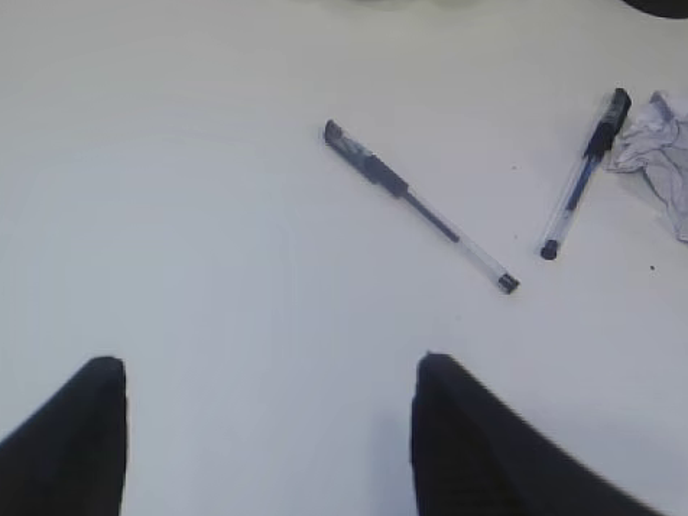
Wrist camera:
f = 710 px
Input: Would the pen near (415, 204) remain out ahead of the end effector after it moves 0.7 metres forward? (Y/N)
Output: N.
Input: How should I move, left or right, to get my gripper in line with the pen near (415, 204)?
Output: Right.
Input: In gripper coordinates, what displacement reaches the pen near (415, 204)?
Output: 0.089 metres right, 0.069 metres down, 0.292 metres forward.
